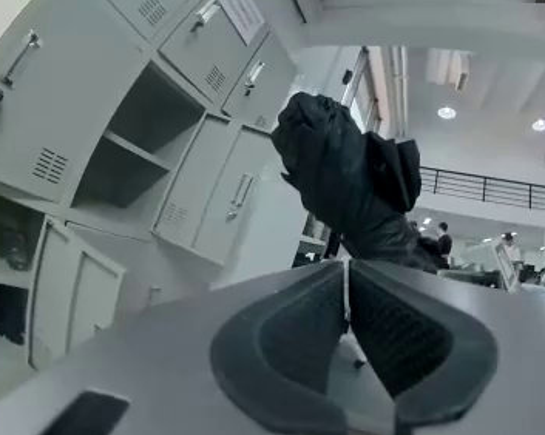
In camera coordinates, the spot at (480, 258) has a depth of 0.195 m.
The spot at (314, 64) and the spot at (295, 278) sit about 2.420 m from each other.
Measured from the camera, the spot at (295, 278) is 0.102 m away.
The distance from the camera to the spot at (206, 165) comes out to 0.745 m.
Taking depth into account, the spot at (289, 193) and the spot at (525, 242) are 6.558 m apart.
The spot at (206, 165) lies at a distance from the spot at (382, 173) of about 0.648 m.
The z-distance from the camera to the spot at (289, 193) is 1.257 m.
